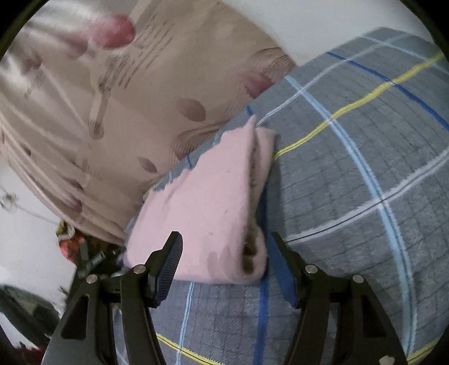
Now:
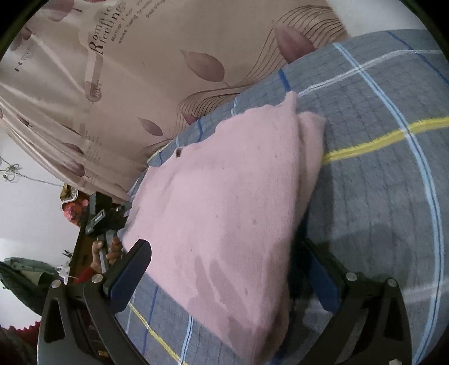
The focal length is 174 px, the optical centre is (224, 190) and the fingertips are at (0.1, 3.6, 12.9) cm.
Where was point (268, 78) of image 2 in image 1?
[239, 113]
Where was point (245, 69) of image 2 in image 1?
[222, 109]
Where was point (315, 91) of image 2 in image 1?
[270, 116]
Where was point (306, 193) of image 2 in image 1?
[261, 182]
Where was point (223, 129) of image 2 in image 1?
[206, 156]
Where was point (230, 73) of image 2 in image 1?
[210, 113]
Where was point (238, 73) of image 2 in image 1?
[217, 112]
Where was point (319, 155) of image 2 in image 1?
[270, 155]
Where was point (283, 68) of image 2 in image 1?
[249, 104]
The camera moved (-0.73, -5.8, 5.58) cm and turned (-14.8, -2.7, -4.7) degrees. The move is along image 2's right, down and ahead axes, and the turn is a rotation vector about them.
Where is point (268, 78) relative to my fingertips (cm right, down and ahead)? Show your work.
Same point in image 1: (239, 113)
Lens distortion: too large to triangulate
Depth ≈ 23.2 cm
Right of the camera ≈ 7.2 cm
Down from the camera ≈ -18.3 cm
From the fingertips = (right, down, depth) − fingertips = (7.2, -18.3, 23.2) − (0.1, 3.6, 12.9) = (7.1, -21.9, 10.3) cm
Is that point where the fingertips would close? no
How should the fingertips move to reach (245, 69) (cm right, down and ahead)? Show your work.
Same point in image 1: (222, 109)
Lens distortion: too large to triangulate
Depth ≈ 24.1 cm
Right of the camera ≈ 3.6 cm
Down from the camera ≈ -20.6 cm
From the fingertips = (right, down, depth) − fingertips = (3.6, -20.6, 24.1) − (0.1, 3.6, 12.9) = (3.5, -24.2, 11.2) cm
Is that point where the fingertips would close? no
